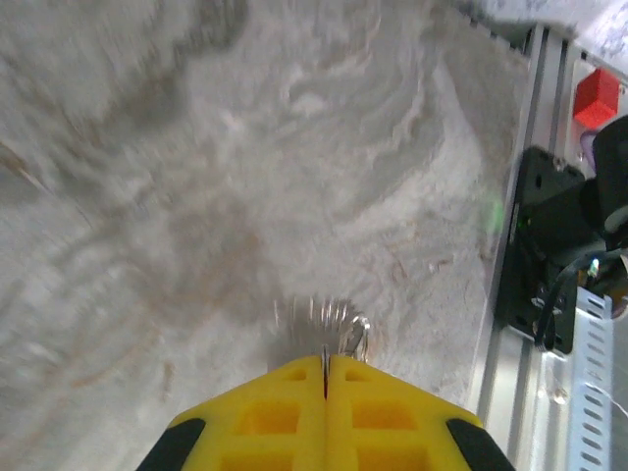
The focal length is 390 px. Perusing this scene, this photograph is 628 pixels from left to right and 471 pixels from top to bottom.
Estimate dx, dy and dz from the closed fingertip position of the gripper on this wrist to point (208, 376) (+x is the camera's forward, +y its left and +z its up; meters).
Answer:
(0.140, 0.068, -0.050)

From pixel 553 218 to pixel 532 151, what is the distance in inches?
4.22

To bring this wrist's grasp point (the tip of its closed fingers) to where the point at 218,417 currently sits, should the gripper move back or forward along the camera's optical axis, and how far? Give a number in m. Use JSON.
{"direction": "back", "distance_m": 0.028}

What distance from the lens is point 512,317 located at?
1.003 ft

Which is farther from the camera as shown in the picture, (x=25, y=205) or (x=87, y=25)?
(x=87, y=25)

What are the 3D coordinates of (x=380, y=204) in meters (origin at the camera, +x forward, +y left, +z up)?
(0.316, -0.050, 0.026)

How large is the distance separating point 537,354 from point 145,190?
1.069ft

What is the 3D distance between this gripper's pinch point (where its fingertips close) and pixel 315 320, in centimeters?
17.4

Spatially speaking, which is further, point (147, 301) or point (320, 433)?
point (147, 301)

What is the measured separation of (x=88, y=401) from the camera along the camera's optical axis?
0.211 m

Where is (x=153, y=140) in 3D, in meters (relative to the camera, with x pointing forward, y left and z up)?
(0.276, 0.119, 0.069)

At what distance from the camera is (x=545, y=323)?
0.306 m

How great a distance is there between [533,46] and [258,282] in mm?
456

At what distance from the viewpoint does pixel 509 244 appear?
339 millimetres

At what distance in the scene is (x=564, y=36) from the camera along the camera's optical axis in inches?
19.51

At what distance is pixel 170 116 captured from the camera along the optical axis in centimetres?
28.7

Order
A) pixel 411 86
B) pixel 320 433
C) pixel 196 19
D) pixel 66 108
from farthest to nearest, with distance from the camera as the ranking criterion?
pixel 411 86 → pixel 196 19 → pixel 66 108 → pixel 320 433

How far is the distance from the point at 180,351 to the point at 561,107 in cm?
47.4

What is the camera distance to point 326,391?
0.073 metres

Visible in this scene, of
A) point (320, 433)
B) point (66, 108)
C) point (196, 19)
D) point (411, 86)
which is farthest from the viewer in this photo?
point (411, 86)

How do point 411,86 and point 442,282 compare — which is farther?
point 411,86

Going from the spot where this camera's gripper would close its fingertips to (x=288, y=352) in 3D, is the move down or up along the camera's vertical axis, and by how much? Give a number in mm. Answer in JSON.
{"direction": "down", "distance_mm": 41}

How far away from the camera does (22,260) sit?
225mm

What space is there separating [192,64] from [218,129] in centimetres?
6.3

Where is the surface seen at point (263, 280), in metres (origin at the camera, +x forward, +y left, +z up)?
(0.264, 0.038, -0.030)

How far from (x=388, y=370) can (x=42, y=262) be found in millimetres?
231

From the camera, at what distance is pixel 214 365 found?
0.774 ft
